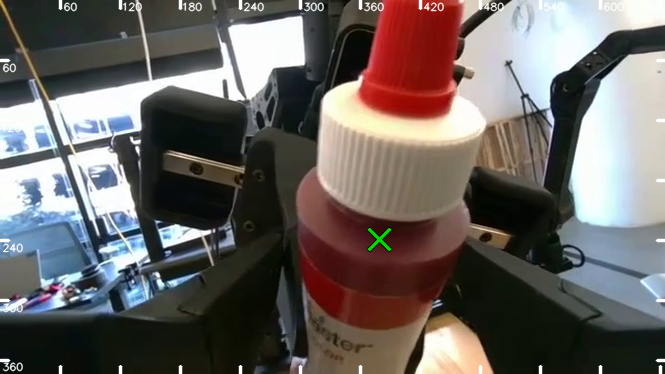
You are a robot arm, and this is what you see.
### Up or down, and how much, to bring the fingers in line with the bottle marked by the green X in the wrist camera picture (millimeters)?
27 mm up.

